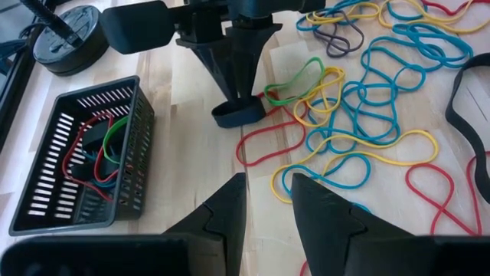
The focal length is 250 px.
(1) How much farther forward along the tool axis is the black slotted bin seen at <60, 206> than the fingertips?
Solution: 12.2 cm
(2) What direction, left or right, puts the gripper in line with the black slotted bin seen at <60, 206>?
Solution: left
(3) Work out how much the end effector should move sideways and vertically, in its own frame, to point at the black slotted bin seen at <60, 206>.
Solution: left by 20.8 cm, down by 9.8 cm
